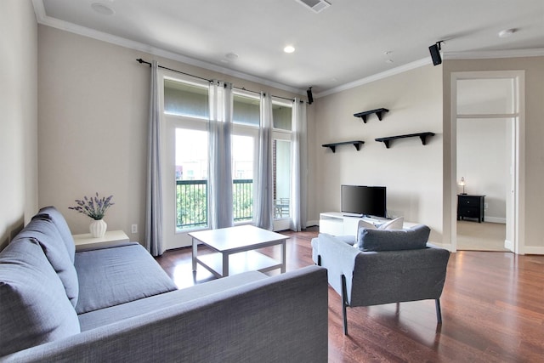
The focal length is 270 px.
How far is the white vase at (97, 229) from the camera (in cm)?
299.6
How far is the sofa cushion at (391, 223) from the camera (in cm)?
224.3
